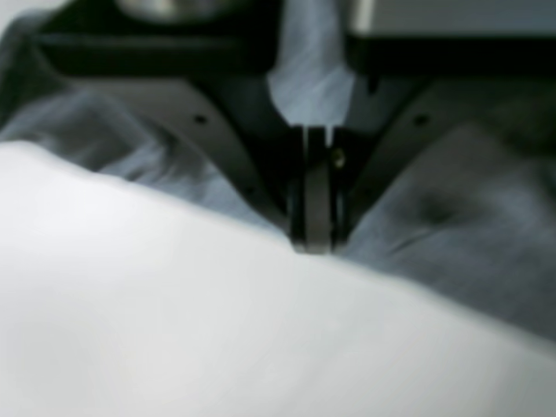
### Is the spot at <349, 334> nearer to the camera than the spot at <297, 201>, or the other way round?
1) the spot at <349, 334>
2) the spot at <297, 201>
2

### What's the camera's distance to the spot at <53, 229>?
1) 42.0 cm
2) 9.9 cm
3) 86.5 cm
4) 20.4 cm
4

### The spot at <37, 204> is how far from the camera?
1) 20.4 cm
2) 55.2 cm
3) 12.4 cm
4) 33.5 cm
1

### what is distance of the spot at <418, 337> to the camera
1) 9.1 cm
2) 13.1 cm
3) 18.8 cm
3

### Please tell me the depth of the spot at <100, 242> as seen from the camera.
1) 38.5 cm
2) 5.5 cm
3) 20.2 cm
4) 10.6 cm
3

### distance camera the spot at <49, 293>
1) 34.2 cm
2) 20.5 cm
2

